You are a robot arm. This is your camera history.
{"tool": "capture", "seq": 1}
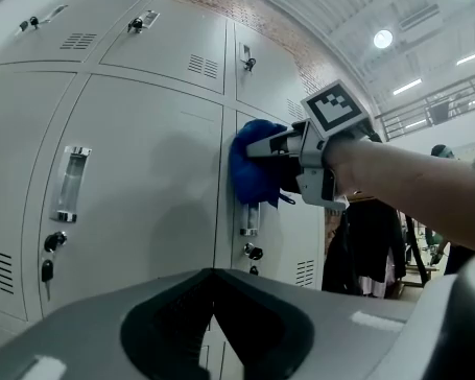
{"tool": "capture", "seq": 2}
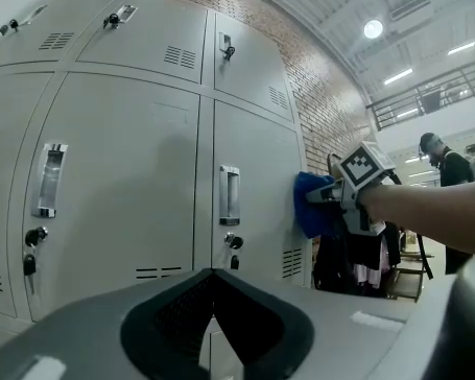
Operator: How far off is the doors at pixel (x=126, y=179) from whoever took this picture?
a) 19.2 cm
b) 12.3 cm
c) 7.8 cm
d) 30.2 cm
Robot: a
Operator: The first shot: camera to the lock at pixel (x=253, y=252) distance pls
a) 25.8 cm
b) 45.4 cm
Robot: a
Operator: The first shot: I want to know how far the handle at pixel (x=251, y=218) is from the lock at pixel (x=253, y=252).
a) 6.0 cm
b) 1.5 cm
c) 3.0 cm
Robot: a
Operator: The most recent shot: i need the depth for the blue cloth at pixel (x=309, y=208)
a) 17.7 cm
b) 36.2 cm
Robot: b
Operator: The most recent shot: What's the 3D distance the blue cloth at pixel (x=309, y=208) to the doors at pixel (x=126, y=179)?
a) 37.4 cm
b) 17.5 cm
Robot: a
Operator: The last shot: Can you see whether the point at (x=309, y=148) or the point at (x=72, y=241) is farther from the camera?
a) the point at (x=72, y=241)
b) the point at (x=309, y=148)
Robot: b
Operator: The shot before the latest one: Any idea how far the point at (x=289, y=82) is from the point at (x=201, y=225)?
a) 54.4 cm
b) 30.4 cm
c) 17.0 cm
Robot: a
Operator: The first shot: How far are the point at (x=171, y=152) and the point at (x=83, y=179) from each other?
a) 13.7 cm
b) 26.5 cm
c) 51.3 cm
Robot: a
